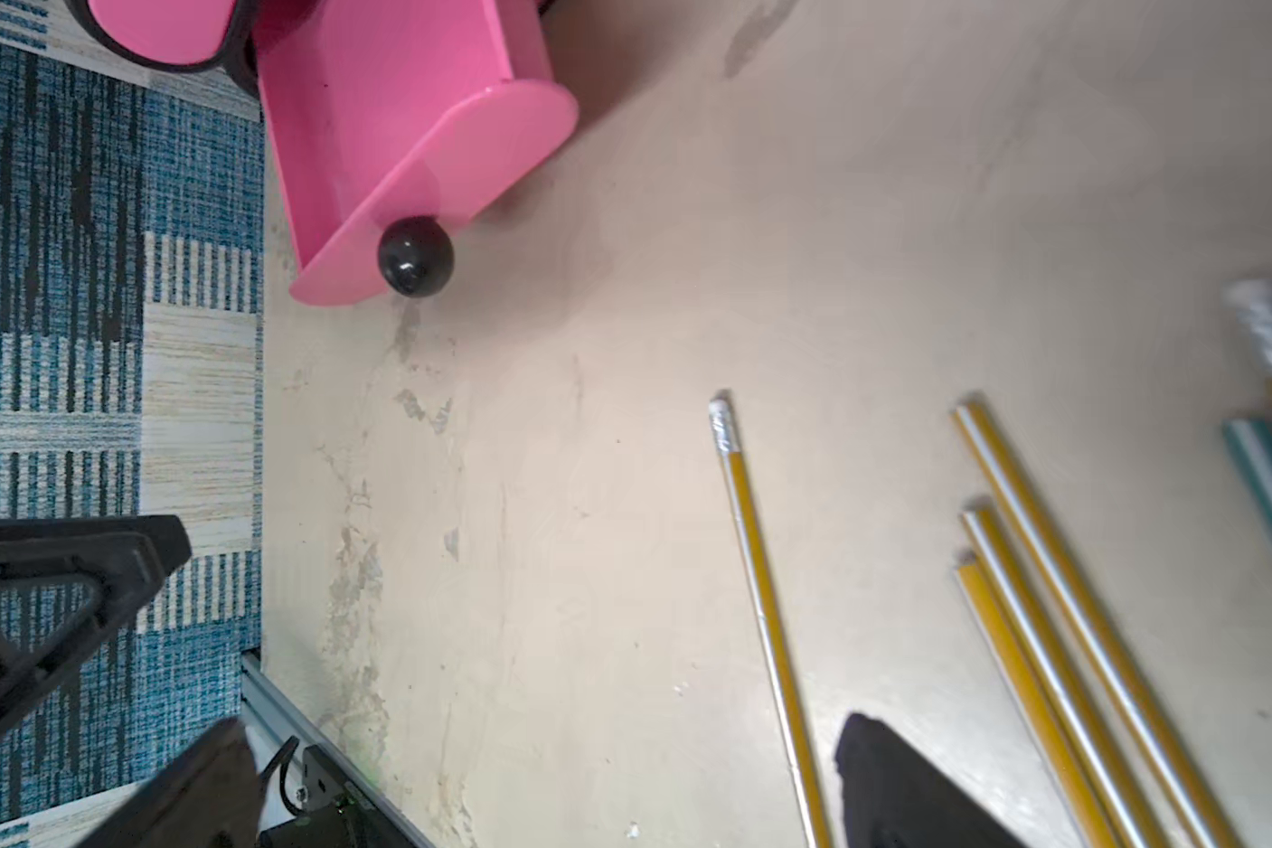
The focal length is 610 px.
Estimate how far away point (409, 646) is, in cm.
40.7
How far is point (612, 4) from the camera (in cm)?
27.2
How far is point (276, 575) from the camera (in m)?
0.610
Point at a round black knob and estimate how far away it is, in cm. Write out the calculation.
Location: (414, 257)
Opposite edges: (377, 262), (453, 252)
Size in pixels = sqrt((453 - 377)^2 + (262 - 252)^2) = 77 px
Real size: about 3.0 cm
Depth = focal length * real size / size in pixels = 610 * 3.0 / 77 = 23.8 cm
